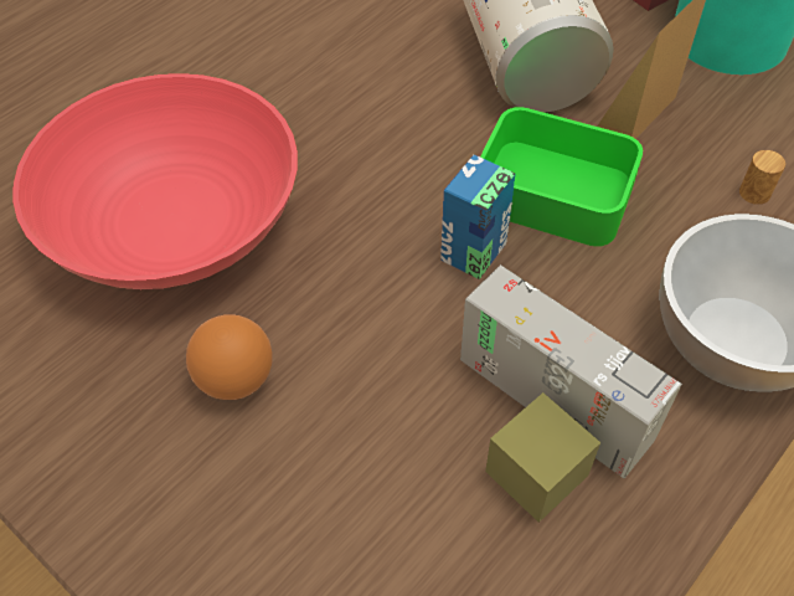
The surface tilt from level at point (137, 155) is 36 deg.
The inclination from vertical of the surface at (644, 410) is 89 deg.
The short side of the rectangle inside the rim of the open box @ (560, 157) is 0.06 m.
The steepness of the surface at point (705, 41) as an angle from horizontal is 89 deg.
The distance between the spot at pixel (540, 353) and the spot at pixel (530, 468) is 0.05 m.
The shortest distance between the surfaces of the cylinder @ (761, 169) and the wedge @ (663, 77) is 0.07 m.
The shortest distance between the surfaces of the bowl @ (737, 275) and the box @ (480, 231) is 0.09 m.
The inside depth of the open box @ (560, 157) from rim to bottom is 0.03 m.
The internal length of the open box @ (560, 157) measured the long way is 0.08 m.
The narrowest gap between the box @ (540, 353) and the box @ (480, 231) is 0.03 m.
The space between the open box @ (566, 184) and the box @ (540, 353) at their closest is 0.08 m.
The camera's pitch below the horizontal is 54 deg.
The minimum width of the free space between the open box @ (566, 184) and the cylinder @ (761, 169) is 0.06 m.
